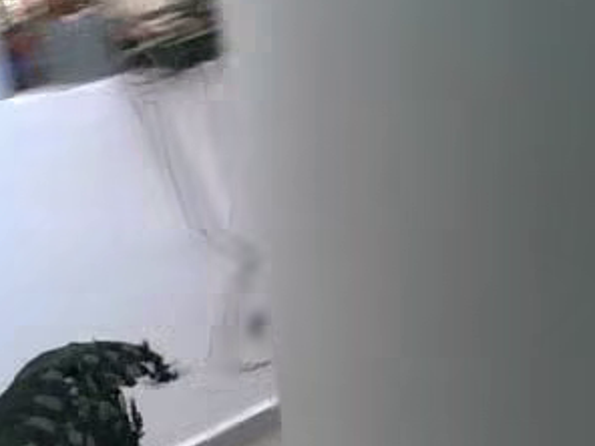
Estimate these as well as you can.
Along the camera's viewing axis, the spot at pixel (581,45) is 3.4 centimetres out.
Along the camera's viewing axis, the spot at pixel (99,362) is 8.9 centimetres out.
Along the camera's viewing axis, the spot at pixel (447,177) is 3.7 centimetres out.
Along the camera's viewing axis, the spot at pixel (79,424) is 7.6 centimetres out.
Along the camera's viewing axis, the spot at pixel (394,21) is 3.6 centimetres out.
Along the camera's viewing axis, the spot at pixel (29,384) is 8.1 centimetres out.
